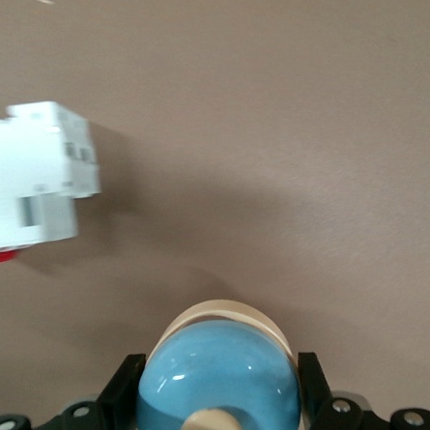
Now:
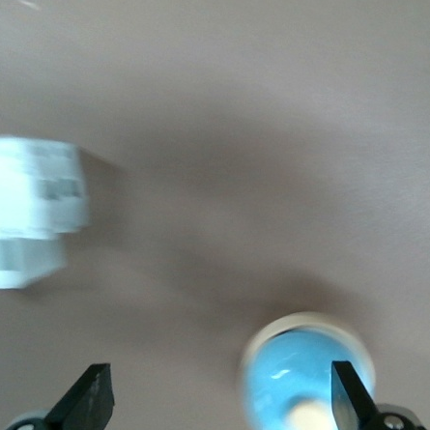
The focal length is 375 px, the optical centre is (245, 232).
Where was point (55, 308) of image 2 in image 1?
[64, 279]
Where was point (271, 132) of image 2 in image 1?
[265, 98]
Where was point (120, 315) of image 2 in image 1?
[130, 280]
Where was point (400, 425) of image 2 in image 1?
on the gripper
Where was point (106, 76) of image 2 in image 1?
[116, 57]
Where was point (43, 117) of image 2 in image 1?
[56, 95]
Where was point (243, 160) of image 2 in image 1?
[241, 124]
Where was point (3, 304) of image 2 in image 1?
[10, 280]
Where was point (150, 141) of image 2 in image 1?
[156, 112]
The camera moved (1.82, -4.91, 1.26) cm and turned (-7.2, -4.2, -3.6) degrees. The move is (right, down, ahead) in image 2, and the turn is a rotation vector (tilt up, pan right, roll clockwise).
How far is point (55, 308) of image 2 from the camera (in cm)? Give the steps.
Match in image 1: (64, 279)
Lens distortion: small
With the camera's turn undone = (64, 279) rotated by (7.2, 4.2, 3.6) degrees = (97, 221)
Parallax in y = 221 - 308 = -87 px
Pixels from centre = 221 - 232 = -11 px
Depth = (focal length * move down - pixels from centre * move ahead) / parallax = (375 * (-4.91) - (-11) * 1.26) / (-87) = (-1841.25 - (-13.86)) / (-87) = -1827.39 / (-87) = 21.0 cm
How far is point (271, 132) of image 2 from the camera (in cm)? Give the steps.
Match in image 1: (265, 98)
Lens distortion: small
With the camera's turn undone = (265, 98) rotated by (7.2, 4.2, 3.6) degrees = (305, 43)
Parallax in y = 43 - 132 = -89 px
Pixels from centre = 43 - 232 = -189 px
Depth = (focal length * move down - pixels from centre * move ahead) / parallax = (375 * (-4.91) - (-189) * 1.26) / (-89) = (-1841.25 - (-238.14)) / (-89) = -1603.11 / (-89) = 18.0 cm
